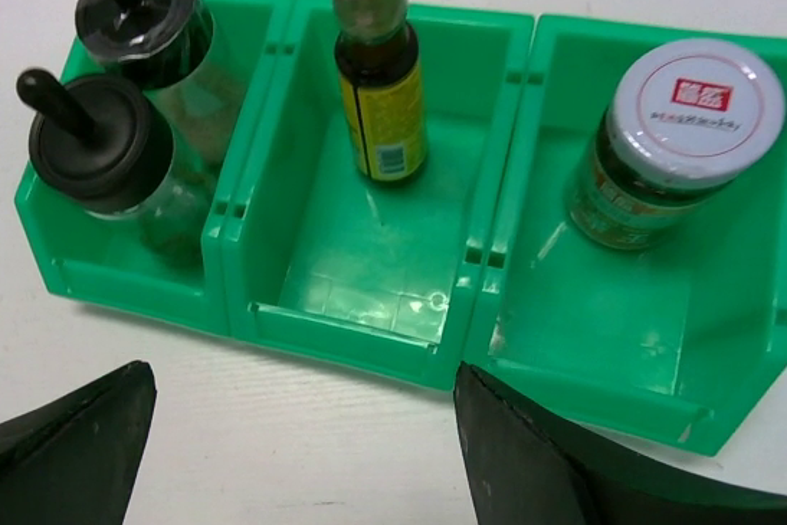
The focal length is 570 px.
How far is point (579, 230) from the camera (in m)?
0.312
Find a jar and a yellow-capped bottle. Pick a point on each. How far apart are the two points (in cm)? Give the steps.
Jar: at (692, 118), depth ≈ 21.9 cm
Yellow-capped bottle: at (376, 43), depth ≈ 22.3 cm
Offset in the image plane ≈ 12.8 cm
Depth offset = 22.3 - 21.9 = 0.4 cm
Distance = sqrt(offset in the image plane^2 + depth offset^2) = sqrt(12.8^2 + 0.4^2) = 12.8 cm
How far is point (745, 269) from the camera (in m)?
0.243
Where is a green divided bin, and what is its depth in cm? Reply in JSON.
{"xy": [661, 343], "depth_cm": 29.3}
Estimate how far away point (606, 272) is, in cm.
30.5
